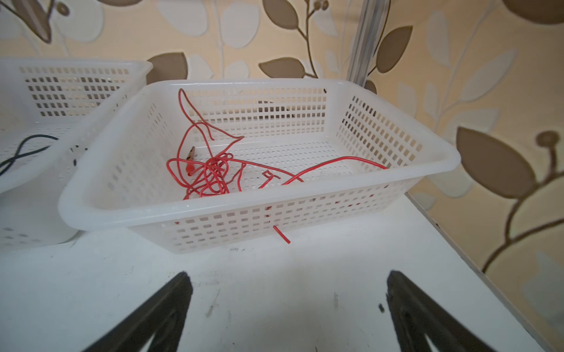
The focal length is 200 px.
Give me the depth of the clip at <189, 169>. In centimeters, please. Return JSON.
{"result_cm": 30.2}
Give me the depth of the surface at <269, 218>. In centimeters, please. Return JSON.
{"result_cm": 19.1}
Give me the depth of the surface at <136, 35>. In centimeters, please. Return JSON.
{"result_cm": 36.2}
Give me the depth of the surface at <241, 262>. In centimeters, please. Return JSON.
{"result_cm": 21.2}
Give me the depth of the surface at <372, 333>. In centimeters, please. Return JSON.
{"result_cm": 17.4}
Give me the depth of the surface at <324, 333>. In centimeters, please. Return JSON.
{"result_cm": 17.2}
